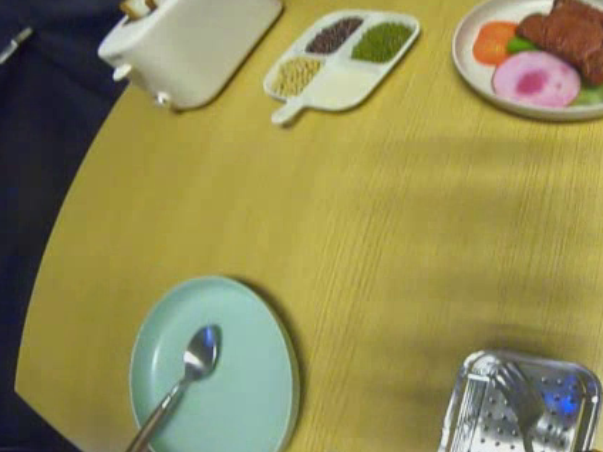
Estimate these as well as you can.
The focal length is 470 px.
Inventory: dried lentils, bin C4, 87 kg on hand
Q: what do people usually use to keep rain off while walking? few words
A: An umbrella
Q: Distance of the plate seen at column 245, row 417 from the lens?
A: About 36.4 cm
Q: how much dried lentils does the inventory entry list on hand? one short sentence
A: The entry lists 87 kg of dried lentils on hand.
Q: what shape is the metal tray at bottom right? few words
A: Rectangular with rounded corners
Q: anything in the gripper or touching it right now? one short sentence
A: No gripper fingers are visible, and nothing can be seen being held.
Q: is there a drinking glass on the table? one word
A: No
Q: Say how far the plate seen at column 245, row 417 is from the spot at column 279, row 176.
A: About 25.5 cm
